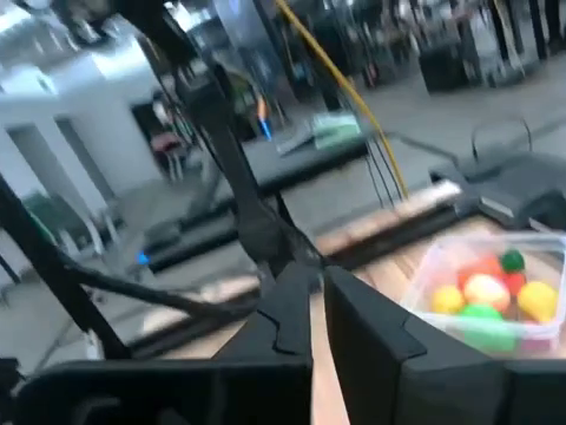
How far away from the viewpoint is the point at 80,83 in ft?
15.408

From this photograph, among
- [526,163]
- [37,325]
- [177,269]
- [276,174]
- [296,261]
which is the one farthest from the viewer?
[37,325]

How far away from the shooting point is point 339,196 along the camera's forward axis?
3.196 m

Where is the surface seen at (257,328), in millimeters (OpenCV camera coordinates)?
(-5, 21, 68)

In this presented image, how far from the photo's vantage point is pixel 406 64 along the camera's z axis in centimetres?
526.8

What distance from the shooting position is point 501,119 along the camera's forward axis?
11.095 ft

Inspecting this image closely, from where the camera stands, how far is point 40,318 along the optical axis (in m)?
3.712

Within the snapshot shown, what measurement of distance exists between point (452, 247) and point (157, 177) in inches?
199.53

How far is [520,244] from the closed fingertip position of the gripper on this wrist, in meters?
0.507

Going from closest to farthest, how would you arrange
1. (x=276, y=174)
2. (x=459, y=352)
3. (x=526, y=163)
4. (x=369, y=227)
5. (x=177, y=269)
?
(x=459, y=352), (x=369, y=227), (x=276, y=174), (x=177, y=269), (x=526, y=163)

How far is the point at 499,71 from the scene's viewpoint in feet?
14.037

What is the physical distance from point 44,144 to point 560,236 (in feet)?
17.849

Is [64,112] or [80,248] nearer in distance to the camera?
[80,248]

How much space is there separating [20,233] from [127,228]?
3.628 metres

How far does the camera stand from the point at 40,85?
4.545m

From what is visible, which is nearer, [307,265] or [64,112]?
[307,265]

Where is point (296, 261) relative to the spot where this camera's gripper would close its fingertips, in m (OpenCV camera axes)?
(0.017, 0.072, 0.600)

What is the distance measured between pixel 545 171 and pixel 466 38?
163.83 inches

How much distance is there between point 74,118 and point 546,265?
17.620 ft

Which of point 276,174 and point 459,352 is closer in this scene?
point 459,352

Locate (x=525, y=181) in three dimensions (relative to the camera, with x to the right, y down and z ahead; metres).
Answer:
(0.667, -0.086, 1.062)

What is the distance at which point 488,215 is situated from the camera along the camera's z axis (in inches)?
26.64

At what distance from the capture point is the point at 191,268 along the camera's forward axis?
105.6 centimetres

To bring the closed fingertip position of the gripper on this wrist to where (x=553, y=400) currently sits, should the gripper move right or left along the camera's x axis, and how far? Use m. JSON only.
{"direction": "right", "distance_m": 0.019}

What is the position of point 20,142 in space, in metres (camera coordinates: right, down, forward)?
(-3.242, -0.866, 4.591)

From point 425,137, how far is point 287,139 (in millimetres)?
2978

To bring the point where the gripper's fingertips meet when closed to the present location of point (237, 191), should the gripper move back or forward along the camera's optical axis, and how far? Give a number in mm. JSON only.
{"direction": "forward", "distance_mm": 560}
